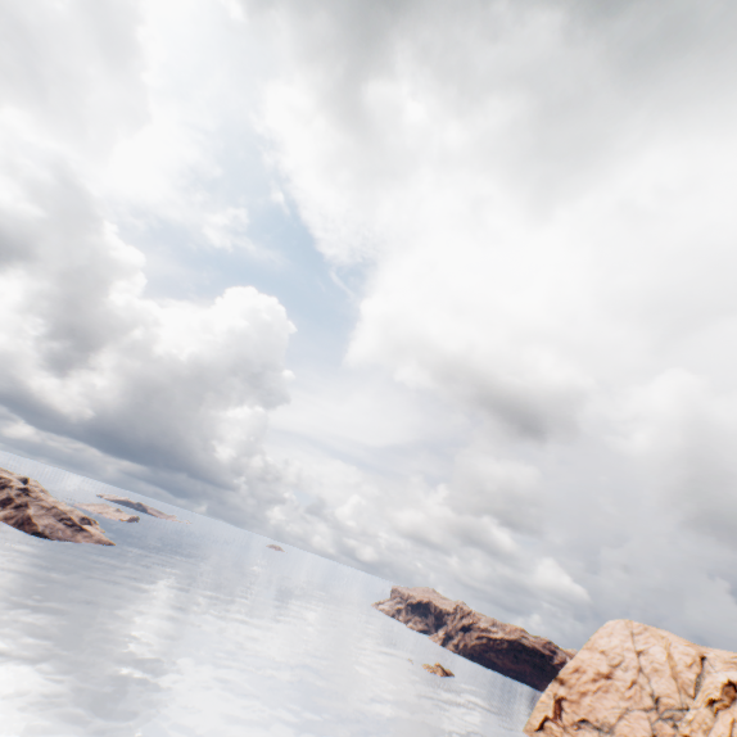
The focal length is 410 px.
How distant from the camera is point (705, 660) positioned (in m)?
78.0

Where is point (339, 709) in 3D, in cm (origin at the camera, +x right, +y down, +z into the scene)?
(-466, 5364, 6165)

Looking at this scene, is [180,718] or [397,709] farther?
[397,709]

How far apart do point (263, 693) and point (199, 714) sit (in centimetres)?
1405

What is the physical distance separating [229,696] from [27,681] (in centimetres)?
2393

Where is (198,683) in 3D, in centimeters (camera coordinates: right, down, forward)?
(-2352, 4379, 5419)

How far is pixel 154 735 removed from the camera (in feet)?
131

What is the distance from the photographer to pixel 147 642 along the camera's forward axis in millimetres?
61726

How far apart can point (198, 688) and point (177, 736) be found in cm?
1271

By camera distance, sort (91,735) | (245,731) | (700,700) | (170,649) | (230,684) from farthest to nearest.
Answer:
1. (700,700)
2. (170,649)
3. (230,684)
4. (245,731)
5. (91,735)

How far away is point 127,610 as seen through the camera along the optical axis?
72.8 metres

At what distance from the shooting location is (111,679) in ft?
156

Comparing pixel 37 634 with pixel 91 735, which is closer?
pixel 91 735

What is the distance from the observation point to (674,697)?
7756cm

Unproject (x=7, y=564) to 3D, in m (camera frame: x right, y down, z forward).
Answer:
(-68.81, 37.83, 75.17)

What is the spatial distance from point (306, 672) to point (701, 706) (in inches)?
2628

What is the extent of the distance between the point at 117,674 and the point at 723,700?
90.2m

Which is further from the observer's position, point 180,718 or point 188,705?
point 188,705

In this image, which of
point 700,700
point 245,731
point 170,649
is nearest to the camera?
point 245,731

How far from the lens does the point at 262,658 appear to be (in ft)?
237

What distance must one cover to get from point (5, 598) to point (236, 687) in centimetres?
3775

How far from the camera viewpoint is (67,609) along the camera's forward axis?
63.9 metres

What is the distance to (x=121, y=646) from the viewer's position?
2257 inches
